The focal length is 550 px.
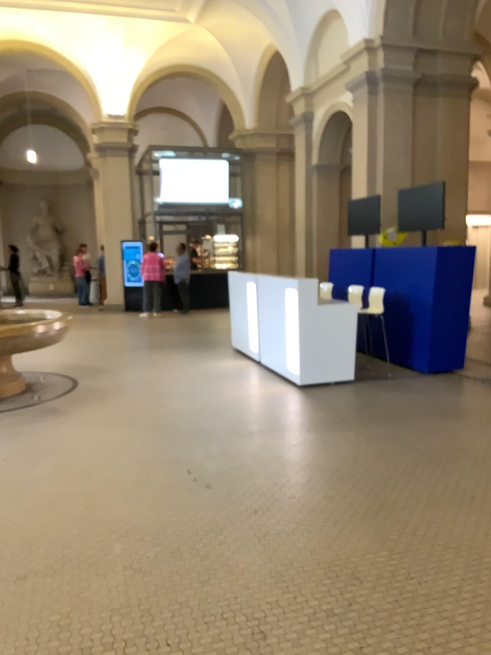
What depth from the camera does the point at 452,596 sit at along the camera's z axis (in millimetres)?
2301

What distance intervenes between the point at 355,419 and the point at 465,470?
1217 millimetres

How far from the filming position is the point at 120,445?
13.7 feet

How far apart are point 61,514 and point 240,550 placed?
1.10m

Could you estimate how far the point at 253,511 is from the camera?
3.07 metres

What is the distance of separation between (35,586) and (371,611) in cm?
145

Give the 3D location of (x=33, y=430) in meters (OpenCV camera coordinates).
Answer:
(-1.77, 0.87, 4.59)

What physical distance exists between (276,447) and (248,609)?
1.85 meters

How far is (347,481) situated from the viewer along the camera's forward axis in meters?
3.44

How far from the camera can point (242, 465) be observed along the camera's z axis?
12.3 ft

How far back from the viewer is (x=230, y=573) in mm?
2494

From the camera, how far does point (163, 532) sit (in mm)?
2877

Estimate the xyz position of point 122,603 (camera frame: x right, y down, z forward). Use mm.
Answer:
(-514, 1154, 2289)

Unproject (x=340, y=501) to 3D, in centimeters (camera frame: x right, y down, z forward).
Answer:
(54, 101, 317)

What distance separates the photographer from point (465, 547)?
266cm

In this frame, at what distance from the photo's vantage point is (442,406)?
4.88 m
